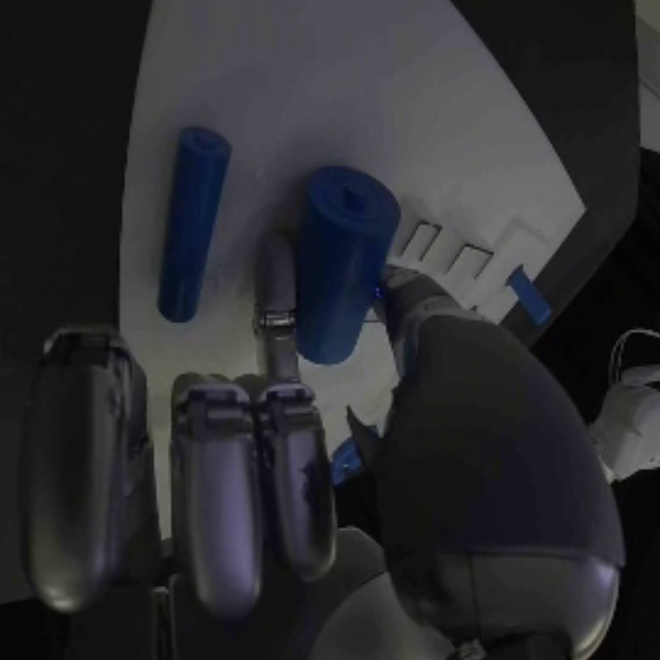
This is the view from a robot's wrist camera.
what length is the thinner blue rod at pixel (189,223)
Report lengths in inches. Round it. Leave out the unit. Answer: 2
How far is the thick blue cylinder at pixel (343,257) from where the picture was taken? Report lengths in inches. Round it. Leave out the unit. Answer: 4
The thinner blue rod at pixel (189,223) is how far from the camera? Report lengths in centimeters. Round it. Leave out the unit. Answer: 8
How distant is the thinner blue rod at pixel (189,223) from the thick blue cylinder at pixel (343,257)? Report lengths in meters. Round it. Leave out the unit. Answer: 0.05
